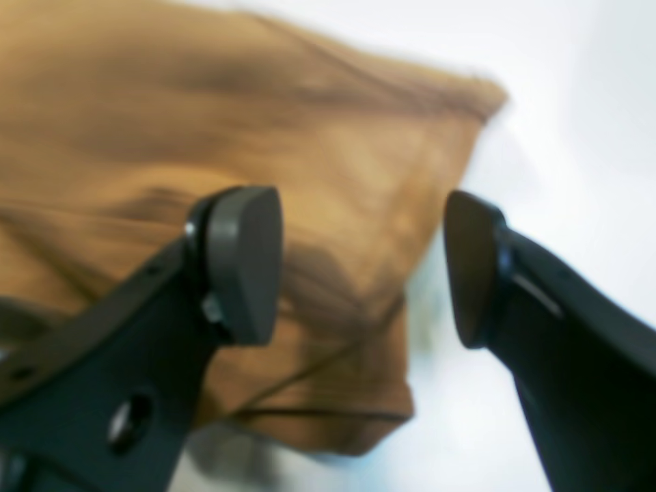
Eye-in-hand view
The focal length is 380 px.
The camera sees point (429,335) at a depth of 0.170 m.
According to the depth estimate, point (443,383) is 0.169 m from the camera.
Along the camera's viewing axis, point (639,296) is 0.163 m out.
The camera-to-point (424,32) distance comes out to 0.175 m.
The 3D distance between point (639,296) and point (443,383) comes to 0.101 m.
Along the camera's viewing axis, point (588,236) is 0.167 m out.
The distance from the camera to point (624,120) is 0.170 m.
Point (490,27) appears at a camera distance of 0.176 m.
